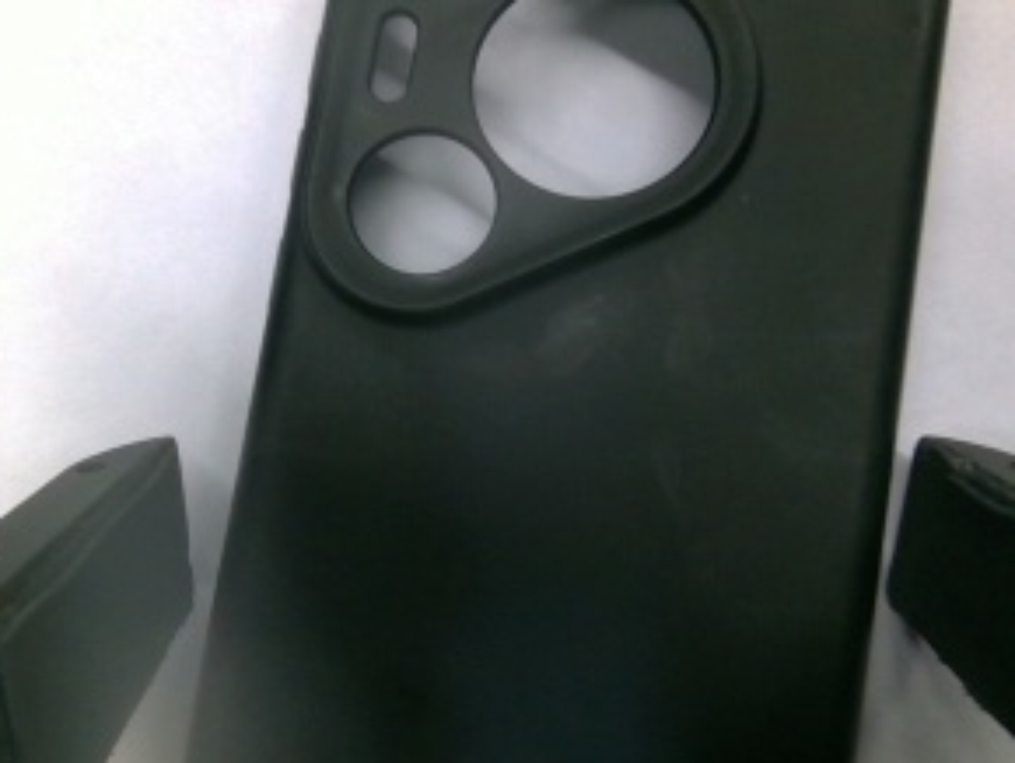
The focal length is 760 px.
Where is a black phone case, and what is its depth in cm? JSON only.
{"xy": [547, 586], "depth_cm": 8.1}
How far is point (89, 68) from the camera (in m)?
0.111
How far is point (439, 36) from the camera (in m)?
0.096
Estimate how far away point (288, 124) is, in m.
0.108
